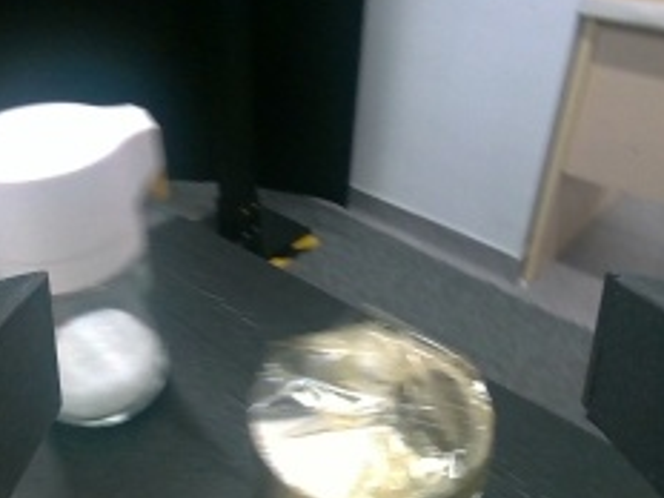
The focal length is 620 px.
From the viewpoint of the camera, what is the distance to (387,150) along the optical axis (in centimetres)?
186.9

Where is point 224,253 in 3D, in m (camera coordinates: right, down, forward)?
(-0.069, 0.003, 0.389)

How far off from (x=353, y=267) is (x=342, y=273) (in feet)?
0.130

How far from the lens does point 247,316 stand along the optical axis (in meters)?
0.338

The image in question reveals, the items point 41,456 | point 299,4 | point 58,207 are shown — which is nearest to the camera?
point 58,207

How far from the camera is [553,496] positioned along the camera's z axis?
25.9 cm

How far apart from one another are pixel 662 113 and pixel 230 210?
95.2 cm

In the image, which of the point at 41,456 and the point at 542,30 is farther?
the point at 542,30

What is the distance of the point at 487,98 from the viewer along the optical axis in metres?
1.579

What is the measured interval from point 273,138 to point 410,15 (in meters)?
0.476

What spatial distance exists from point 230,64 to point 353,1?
0.387 m

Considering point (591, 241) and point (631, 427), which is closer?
point (631, 427)

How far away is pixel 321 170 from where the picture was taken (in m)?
1.803

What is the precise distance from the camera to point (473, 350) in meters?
1.468

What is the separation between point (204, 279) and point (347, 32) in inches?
52.55

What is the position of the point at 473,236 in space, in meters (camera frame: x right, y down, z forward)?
(0.391, -0.036, 1.796)

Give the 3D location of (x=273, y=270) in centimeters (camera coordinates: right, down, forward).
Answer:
(-3.7, 1.3, 37.8)

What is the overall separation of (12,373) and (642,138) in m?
1.520

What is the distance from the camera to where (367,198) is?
1.953 m

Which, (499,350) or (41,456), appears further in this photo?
(499,350)

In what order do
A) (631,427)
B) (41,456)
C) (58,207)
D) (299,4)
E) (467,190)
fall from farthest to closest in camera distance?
(467,190) > (299,4) > (41,456) > (58,207) > (631,427)

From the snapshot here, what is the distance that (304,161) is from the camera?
1782 mm

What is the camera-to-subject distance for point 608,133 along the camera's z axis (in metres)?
1.451
